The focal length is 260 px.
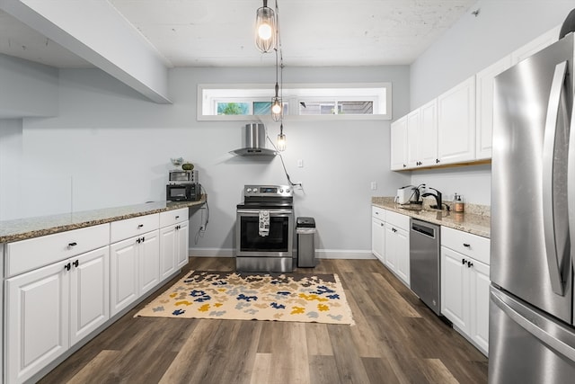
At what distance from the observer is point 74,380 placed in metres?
1.48

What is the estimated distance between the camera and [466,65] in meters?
2.69

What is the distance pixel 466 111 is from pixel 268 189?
2567mm

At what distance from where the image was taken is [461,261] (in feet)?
5.97

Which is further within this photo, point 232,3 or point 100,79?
point 100,79

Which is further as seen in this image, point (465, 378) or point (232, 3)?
point (232, 3)

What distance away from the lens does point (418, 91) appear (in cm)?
369

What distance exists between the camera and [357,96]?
409 cm

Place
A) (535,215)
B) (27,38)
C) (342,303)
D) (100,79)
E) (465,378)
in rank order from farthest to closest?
(100,79)
(27,38)
(342,303)
(465,378)
(535,215)

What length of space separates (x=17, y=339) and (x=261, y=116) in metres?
3.38

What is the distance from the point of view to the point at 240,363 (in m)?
1.63

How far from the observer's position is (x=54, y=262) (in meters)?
1.49

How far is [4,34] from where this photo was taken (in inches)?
118

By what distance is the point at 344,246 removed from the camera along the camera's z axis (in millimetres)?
3973

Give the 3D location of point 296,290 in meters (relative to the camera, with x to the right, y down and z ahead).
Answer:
(0.09, 1.04, 2.76)

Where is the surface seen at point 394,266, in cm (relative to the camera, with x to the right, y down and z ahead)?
(125, 87, 303)

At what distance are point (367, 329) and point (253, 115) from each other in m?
3.15

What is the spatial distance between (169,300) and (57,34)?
2.46 m

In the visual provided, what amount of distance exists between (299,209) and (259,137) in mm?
1246

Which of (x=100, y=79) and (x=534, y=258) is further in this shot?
(x=100, y=79)

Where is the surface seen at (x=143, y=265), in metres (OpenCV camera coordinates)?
(-1.32, 0.67, 2.37)

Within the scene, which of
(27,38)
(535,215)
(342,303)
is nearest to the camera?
(535,215)

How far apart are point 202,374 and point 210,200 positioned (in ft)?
8.97
